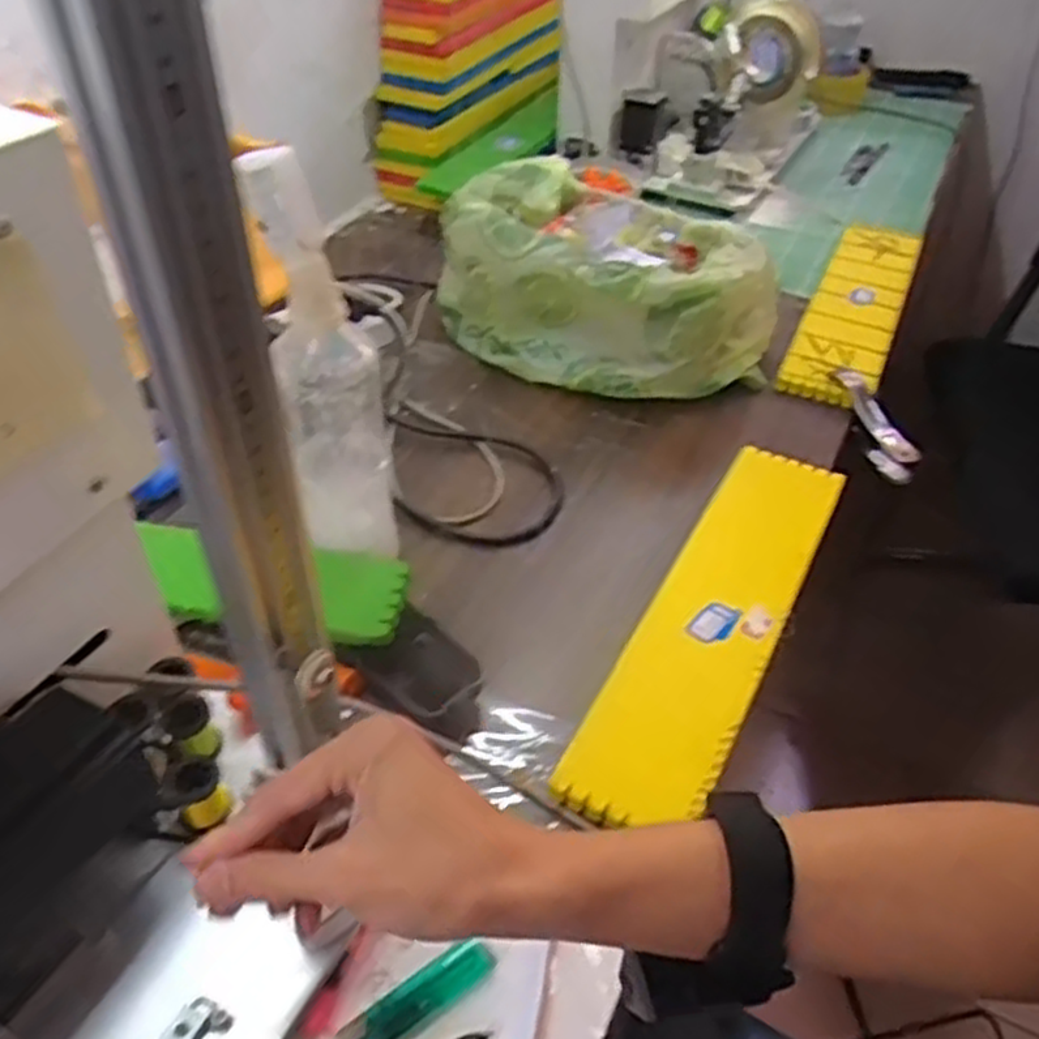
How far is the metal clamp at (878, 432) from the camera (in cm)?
76.2
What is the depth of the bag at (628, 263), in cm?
80.6
